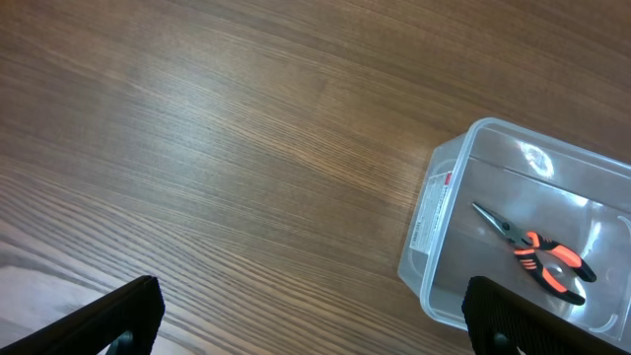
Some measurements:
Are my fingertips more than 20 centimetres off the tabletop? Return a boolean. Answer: True.
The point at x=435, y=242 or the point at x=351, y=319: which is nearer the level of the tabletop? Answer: point at x=351, y=319
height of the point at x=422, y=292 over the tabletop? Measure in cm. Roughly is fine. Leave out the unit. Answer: 10
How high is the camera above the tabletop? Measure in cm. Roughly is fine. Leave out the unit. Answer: 36
